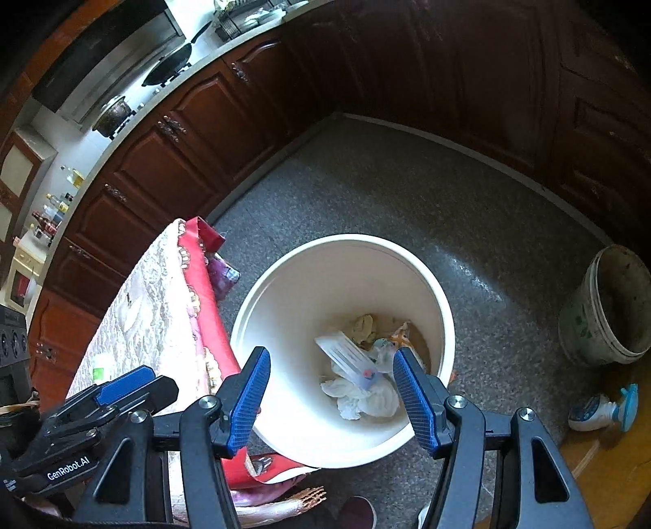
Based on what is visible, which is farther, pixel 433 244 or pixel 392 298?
pixel 433 244

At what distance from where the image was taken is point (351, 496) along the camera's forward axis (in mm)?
517

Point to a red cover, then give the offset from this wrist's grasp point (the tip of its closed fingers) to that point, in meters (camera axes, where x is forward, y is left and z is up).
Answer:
[199,293], offset (0.170, 0.167, 0.031)

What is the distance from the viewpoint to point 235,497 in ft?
0.381

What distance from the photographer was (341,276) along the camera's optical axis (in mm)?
371

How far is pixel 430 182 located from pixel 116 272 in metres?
1.678

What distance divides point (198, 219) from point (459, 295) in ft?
2.274

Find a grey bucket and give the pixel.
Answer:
(606, 309)

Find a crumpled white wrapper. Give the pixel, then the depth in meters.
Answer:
(362,401), 0.422 meters

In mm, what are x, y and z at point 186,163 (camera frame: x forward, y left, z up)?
(1022, 723, 644)

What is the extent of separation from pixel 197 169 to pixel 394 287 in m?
1.234

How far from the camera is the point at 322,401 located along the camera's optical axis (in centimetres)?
42.8

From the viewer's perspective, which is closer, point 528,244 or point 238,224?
point 528,244

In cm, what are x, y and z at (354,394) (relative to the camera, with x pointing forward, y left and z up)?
(43.2, -4.9, -19.2)

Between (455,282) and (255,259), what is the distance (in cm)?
80.4

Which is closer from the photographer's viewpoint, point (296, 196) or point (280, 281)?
point (280, 281)

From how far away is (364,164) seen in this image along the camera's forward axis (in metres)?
1.060

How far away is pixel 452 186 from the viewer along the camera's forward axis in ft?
2.682

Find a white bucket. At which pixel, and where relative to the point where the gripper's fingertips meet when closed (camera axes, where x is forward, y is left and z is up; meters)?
(252, 318), offset (0.206, 0.104, -0.003)

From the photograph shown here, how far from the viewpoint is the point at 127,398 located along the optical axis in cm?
10.5

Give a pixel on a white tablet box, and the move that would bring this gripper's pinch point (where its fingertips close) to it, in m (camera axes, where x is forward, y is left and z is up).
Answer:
[350,358], offset (0.318, -0.041, -0.090)

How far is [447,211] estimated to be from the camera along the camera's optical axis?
786 millimetres
